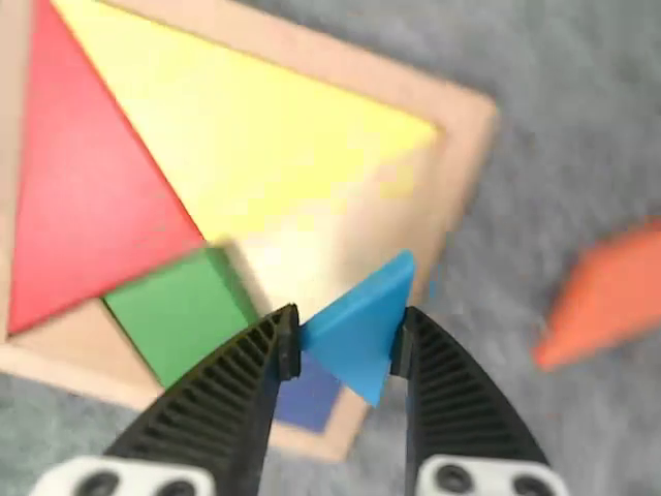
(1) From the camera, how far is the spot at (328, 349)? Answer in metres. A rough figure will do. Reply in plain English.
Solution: The spot at (328, 349) lies at roughly 0.12 m from the camera.
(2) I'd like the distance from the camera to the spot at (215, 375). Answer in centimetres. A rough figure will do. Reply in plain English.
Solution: The depth of the spot at (215, 375) is 10 cm.
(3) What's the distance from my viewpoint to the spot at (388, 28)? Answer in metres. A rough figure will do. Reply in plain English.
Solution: Relative to the camera, the spot at (388, 28) sits at a depth of 0.12 m.
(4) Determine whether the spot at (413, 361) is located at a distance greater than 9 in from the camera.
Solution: No.
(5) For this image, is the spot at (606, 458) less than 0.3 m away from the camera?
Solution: Yes.
